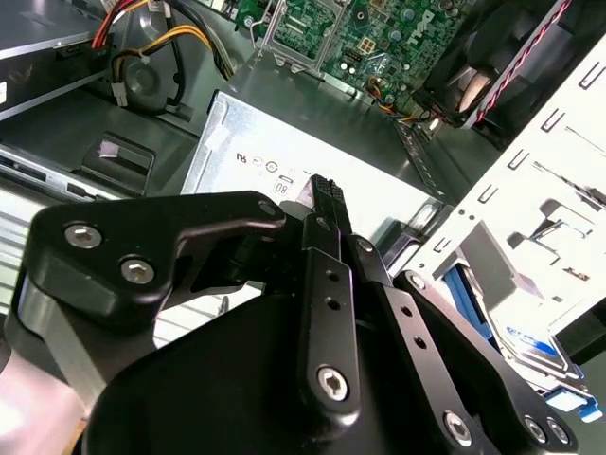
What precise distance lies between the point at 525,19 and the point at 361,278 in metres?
0.17

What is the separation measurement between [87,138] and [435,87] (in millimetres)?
251

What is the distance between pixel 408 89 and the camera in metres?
0.32

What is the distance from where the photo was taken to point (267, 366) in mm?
72

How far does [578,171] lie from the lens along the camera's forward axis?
14.31 inches

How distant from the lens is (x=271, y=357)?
7.4 cm

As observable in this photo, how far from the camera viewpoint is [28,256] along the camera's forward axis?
0.223ft

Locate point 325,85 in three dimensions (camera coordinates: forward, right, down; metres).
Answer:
(0.307, 0.019, -0.115)

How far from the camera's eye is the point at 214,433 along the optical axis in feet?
0.18

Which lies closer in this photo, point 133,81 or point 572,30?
point 572,30

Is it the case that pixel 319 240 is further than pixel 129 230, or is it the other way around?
pixel 319 240

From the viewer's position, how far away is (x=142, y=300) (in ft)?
0.22

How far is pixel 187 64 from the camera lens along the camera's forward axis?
12.62 inches

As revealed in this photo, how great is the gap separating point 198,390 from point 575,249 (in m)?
0.49

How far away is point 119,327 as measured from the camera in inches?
2.70

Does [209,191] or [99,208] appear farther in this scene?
[209,191]

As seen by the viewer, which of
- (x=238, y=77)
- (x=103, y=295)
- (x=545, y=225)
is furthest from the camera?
(x=545, y=225)

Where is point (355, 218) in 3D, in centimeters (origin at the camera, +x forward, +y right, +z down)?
(22.3, 3.2, -0.4)

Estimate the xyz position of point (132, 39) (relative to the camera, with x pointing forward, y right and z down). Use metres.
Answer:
(0.310, -0.142, -0.156)

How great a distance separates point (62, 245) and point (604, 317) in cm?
177.6

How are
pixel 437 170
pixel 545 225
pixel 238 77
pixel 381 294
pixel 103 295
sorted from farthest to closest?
pixel 545 225
pixel 437 170
pixel 238 77
pixel 381 294
pixel 103 295

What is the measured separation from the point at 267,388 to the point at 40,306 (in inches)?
1.82

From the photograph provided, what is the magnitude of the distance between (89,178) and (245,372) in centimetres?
19.0
